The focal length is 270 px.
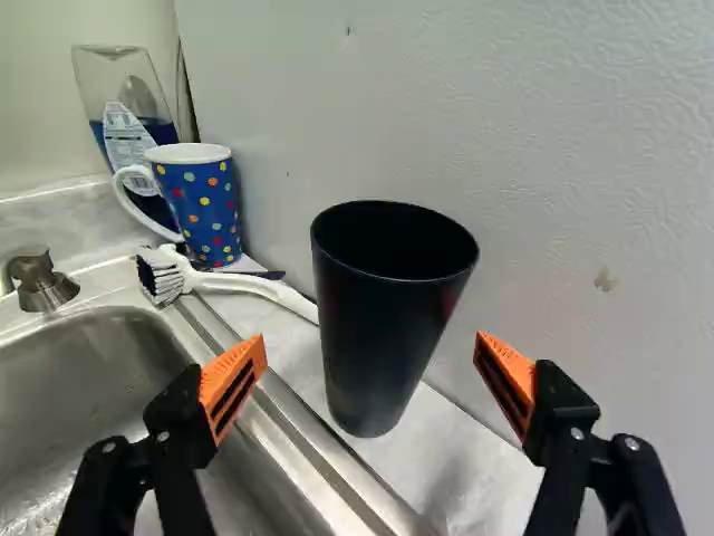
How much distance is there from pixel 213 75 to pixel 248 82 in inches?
2.93

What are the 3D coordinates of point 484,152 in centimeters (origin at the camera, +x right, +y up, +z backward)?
(6.8, 7.5, -15.4)

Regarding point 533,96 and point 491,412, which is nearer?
point 533,96

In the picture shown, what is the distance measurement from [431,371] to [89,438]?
1.399 feet

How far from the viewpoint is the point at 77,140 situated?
0.32 meters

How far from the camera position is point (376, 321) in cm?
12.5

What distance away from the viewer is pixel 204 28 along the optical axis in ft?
0.90

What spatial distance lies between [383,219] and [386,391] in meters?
0.11

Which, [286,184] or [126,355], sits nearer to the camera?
[286,184]

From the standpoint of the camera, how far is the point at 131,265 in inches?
13.77

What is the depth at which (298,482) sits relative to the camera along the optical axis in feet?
0.62

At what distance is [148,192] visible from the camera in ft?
1.11

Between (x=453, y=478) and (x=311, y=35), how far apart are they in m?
0.35

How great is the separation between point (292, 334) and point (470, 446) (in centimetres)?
19.7

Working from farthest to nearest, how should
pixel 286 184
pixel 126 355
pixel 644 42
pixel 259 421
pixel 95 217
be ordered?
pixel 95 217
pixel 126 355
pixel 286 184
pixel 259 421
pixel 644 42

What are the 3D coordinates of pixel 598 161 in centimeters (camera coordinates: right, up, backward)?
(11.2, 5.8, -12.7)

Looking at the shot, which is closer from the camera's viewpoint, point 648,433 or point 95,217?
point 648,433

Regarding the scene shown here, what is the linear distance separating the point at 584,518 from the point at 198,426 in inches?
11.11

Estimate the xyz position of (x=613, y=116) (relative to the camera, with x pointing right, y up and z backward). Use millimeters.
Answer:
(111, 74, -117)

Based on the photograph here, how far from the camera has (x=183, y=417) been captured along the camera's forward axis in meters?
0.11

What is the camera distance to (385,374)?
0.504ft

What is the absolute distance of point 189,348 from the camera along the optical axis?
26.3 centimetres

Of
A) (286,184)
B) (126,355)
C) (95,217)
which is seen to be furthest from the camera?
(95,217)
